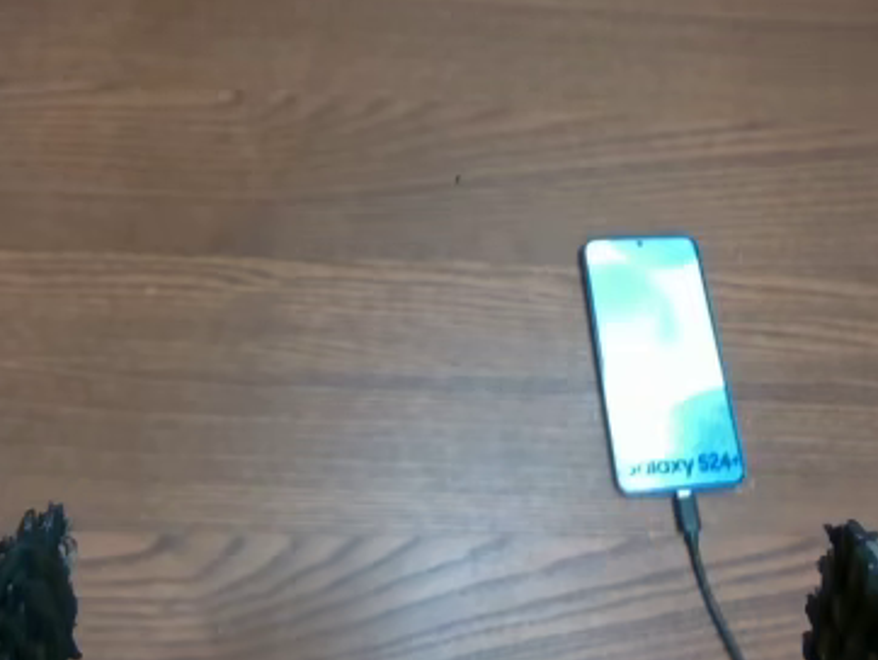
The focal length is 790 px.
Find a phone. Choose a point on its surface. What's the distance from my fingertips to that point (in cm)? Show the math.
Where the fingertips would meet: pixel (445, 574), depth ≈ 9.5 cm
Phone: pixel (670, 416), depth ≈ 45.8 cm
Forward = object depth - fingertip depth = 45.8 - 9.5 = 36.3 cm
Right of the fingertips ≈ 12.7 cm
Down from the fingertips ≈ 3.7 cm
Distance = sqrt(forward^2 + right^2 + down^2) = sqrt(36.3^2 + 12.7^2 + 3.7^2) = 38.6 cm
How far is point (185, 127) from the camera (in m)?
0.507
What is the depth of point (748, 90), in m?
0.565
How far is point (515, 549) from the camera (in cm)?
42.8
